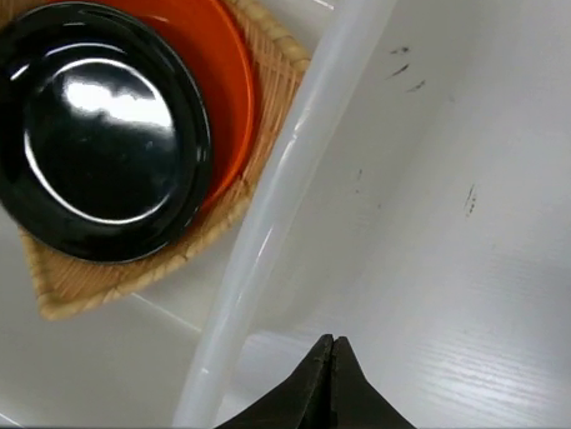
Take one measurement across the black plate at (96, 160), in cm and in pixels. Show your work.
Physical size ≈ 14.9 cm
Opposite edges: (32, 12), (151, 251)
Size in pixels = √((151 − 32)² + (251 − 12)²) = 267 px
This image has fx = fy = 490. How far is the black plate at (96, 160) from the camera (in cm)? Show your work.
Distance = focal length × physical size / size in pixels = 490 × 14.9 / 267 = 27.3 cm
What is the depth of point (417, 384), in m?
0.35
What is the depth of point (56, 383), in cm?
40.9
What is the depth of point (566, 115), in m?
0.28
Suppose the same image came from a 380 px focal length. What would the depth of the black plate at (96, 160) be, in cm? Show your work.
Distance = focal length × physical size / size in pixels = 380 × 14.9 / 267 = 21.2 cm
